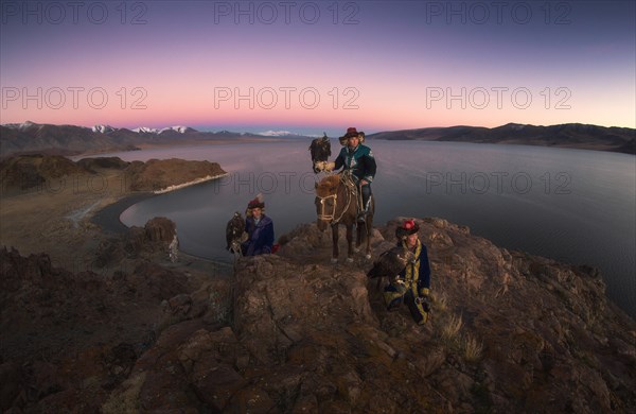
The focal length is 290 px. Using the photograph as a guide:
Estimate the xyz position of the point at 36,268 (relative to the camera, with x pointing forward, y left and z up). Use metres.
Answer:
(11.06, 10.57, -2.29)

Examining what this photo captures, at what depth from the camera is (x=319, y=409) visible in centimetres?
339

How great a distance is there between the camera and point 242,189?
175 feet

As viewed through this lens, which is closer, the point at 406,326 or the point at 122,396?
the point at 122,396

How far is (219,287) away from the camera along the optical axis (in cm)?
739

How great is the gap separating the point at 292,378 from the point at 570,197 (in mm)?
48851

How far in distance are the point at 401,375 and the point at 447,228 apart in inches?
431

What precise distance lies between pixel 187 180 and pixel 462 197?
4881cm

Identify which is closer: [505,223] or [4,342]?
[4,342]

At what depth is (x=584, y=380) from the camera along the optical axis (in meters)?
5.09

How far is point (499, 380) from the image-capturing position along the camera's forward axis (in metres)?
4.68

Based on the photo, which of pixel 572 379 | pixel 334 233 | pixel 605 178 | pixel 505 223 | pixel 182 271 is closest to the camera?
pixel 572 379

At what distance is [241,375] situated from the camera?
13.2 feet

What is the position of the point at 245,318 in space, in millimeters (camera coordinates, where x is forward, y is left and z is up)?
(5004, 1234, -1901)

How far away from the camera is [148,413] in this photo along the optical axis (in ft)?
11.5

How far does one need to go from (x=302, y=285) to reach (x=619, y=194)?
56.3 m

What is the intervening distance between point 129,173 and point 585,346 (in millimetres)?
63469

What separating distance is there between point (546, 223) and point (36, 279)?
36.8 metres

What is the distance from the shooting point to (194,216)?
3472 cm

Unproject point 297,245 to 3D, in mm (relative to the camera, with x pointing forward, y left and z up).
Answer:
(10656, 748, -1400)

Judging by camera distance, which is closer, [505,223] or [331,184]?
[331,184]

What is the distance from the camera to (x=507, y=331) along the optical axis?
5672mm

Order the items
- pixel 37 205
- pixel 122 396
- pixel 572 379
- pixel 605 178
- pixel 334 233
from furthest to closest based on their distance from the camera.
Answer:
pixel 605 178, pixel 37 205, pixel 334 233, pixel 572 379, pixel 122 396
